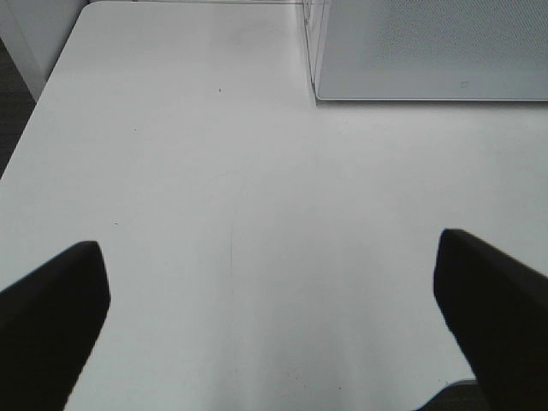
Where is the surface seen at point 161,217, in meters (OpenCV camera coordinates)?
(-0.113, 0.031, 0.432)

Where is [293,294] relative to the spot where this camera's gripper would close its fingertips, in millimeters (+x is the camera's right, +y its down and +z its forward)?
(19, 66, 263)

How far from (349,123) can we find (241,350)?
0.984ft

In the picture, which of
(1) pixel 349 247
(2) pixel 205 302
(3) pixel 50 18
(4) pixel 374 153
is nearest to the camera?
(2) pixel 205 302

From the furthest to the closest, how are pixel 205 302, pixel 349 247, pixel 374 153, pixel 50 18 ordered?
pixel 50 18 > pixel 374 153 > pixel 349 247 > pixel 205 302

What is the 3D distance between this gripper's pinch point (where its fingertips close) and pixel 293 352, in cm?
25.5

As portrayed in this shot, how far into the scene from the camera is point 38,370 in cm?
8.9

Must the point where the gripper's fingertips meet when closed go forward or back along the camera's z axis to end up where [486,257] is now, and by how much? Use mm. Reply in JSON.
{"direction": "back", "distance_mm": 20}

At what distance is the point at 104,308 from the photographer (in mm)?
120

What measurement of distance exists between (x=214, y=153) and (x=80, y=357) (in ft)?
1.280

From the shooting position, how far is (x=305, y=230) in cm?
42.6

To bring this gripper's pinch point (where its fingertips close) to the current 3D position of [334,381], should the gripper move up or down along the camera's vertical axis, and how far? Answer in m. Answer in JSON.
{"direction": "down", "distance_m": 0.124}

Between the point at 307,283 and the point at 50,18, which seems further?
the point at 50,18

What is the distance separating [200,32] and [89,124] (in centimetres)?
23.3

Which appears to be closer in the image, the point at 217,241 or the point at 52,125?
the point at 217,241

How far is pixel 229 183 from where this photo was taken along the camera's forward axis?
46.2 centimetres

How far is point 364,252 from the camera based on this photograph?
0.412 m

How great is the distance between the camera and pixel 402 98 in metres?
0.533

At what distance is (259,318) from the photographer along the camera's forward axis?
14.52 inches

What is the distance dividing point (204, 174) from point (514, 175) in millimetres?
346

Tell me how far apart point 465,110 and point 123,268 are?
447 mm

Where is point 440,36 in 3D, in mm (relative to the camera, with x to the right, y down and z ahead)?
(183, -163, 464)

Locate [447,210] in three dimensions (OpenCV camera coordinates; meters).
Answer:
(0.183, 0.025, 0.445)

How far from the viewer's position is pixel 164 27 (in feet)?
2.121

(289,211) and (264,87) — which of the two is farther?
(264,87)

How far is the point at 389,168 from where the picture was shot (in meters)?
0.479

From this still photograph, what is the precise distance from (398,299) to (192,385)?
19.1cm
